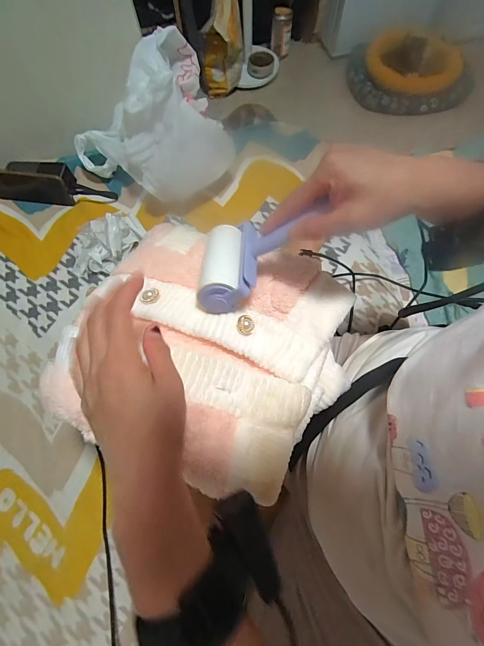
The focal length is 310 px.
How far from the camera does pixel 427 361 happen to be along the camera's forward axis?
0.886ft

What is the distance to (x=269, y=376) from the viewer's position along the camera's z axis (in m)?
0.32

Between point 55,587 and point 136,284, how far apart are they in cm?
50.3

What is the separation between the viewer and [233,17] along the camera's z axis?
1.20 meters

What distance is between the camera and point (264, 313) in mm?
335

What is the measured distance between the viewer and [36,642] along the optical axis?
0.44 m

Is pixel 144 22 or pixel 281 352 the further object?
pixel 144 22

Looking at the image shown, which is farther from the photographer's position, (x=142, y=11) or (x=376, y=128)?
(x=376, y=128)

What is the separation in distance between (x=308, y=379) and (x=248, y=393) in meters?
0.07

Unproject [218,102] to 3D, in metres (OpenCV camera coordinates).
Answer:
(-0.112, -1.056, 1.477)

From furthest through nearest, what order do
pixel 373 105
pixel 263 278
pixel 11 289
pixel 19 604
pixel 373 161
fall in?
1. pixel 373 105
2. pixel 11 289
3. pixel 19 604
4. pixel 263 278
5. pixel 373 161

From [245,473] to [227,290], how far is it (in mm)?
173

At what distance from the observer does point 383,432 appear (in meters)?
0.30

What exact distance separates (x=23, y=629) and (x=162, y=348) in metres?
0.52

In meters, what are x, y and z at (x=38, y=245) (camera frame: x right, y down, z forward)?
(-0.421, -0.159, 0.635)

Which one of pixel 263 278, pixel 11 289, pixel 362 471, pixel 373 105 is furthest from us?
pixel 373 105

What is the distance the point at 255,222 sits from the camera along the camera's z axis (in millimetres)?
642

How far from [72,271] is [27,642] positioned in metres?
0.58

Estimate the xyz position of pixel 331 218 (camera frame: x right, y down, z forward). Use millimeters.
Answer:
(77, -90, 266)

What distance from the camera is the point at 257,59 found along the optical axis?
143.6 centimetres

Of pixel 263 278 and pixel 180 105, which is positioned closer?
pixel 263 278

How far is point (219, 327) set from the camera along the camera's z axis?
1.048 feet

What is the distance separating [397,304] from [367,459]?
0.40 meters
